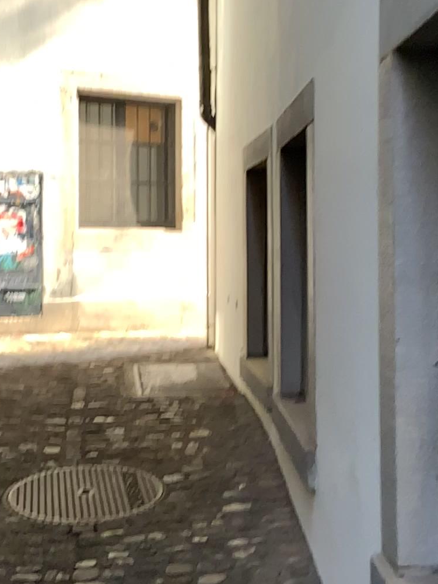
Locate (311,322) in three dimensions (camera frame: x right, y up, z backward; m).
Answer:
(0.35, -0.12, -3.56)

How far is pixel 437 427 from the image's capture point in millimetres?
2077

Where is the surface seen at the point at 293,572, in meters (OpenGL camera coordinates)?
(0.25, -0.95, -3.22)

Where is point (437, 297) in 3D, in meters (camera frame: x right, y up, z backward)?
(0.48, -0.01, -2.08)

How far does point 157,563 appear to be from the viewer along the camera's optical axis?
3.33 m

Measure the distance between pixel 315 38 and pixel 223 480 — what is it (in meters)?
2.01

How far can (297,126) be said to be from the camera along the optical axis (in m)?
3.87

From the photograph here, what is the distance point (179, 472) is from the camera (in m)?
4.37

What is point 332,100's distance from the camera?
2.74m

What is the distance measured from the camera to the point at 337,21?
2.65m

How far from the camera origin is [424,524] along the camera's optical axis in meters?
2.10

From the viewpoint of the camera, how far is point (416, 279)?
82.4 inches

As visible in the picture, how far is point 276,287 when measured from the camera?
4372 millimetres
